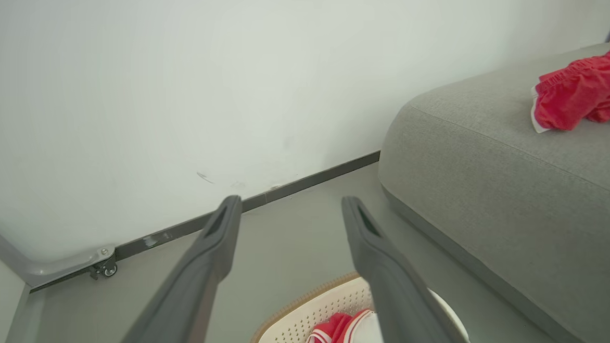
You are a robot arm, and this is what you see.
<question>Camera distance of the spot at x=134, y=138?</question>
<answer>~23.3 inches</answer>
<question>Camera distance of the spot at x=328, y=291?</question>
<answer>~17.6 inches</answer>
<question>Camera distance of the spot at x=181, y=13?</question>
<answer>~20.2 inches</answer>
